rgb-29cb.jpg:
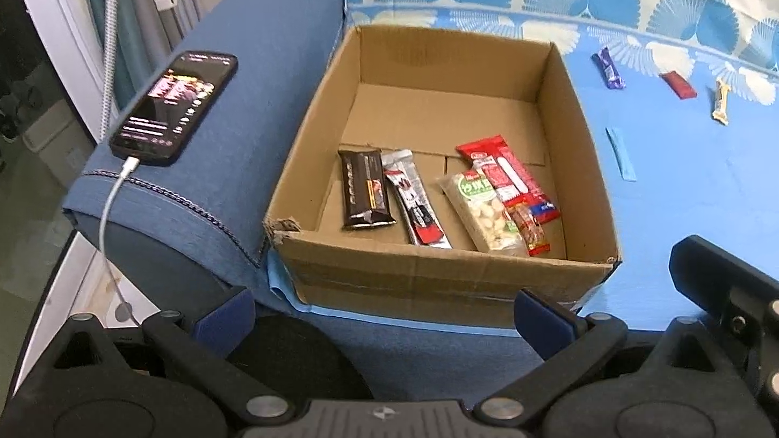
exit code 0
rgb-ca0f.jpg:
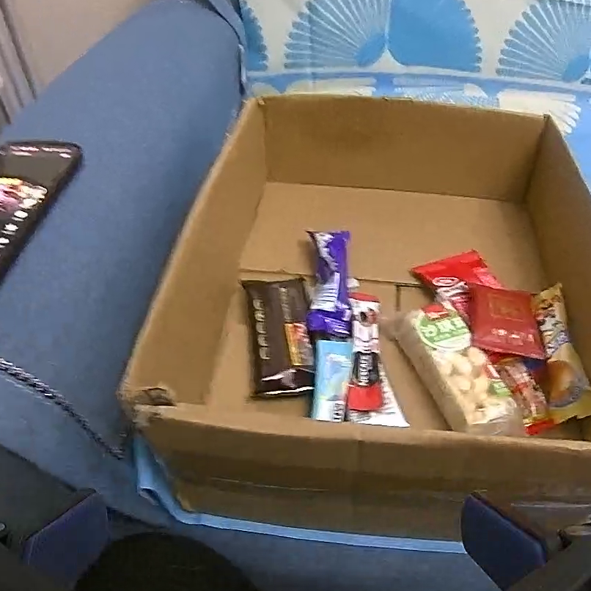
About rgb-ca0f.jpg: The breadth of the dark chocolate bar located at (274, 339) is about 40 millimeters.
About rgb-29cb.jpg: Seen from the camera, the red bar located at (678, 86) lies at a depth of 600 millimeters.
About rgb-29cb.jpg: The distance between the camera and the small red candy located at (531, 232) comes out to 377 millimeters.
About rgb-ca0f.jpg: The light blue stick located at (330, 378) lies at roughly 353 millimeters from the camera.
